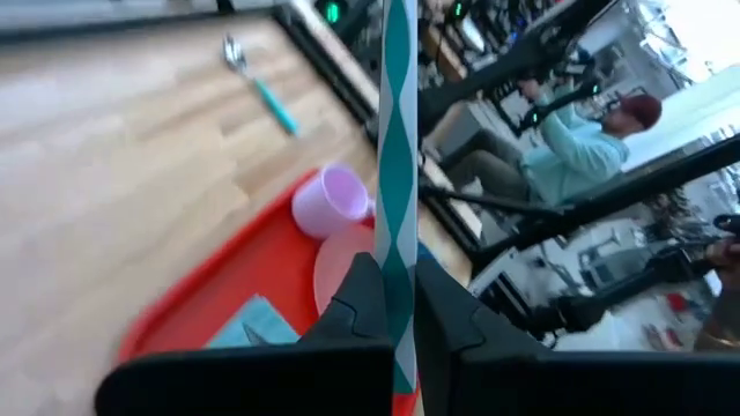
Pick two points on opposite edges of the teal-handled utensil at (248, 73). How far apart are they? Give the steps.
Actual span ≈ 19.1 cm
Endpoints: (224, 41), (292, 134)
Apparent span = √((292 − 224)² + (134 − 41)²) = 115 px
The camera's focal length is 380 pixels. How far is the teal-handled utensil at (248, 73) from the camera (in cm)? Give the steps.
Distance from the camera = focal length × actual span / apparent span = 380 × 19.1 / 115 = 63.1 cm
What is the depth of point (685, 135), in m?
3.021
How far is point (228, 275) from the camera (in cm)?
45.2
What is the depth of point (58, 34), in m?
0.433
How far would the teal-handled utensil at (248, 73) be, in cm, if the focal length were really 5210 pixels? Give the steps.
Distance from the camera = focal length × actual span / apparent span = 5210 × 19.1 / 115 = 865.3 cm
